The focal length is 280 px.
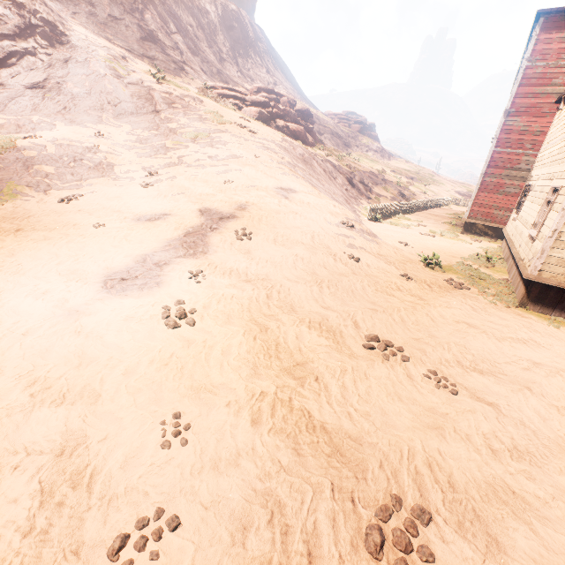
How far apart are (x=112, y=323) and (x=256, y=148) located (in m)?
13.6

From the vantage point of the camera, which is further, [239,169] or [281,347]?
[239,169]

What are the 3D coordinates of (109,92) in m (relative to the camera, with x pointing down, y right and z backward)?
(-11.00, -10.03, -16.33)

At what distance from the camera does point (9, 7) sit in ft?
54.5

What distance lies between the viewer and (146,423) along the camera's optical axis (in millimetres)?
3354

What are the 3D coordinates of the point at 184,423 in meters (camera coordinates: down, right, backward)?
(1.70, -1.19, -3.41)

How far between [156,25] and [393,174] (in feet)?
117

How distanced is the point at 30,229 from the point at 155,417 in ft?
27.5

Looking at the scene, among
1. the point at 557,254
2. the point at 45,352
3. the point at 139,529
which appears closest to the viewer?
the point at 139,529

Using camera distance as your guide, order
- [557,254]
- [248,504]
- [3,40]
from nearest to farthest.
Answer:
[248,504] < [557,254] < [3,40]

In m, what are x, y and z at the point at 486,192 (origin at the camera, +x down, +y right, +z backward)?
(-5.42, 12.23, -16.91)

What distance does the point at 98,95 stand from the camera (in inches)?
631

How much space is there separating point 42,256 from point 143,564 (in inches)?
288

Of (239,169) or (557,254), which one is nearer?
(557,254)

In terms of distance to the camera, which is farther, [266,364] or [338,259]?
[338,259]

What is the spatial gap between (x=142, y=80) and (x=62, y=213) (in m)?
14.0

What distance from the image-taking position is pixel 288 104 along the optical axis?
106 ft

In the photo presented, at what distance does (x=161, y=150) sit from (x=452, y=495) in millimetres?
16443

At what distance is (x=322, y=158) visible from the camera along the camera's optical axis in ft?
81.8

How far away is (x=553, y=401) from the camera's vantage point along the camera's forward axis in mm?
4715

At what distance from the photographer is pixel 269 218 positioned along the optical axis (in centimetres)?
1018

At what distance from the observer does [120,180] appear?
1202 centimetres

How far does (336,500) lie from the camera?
9.33ft
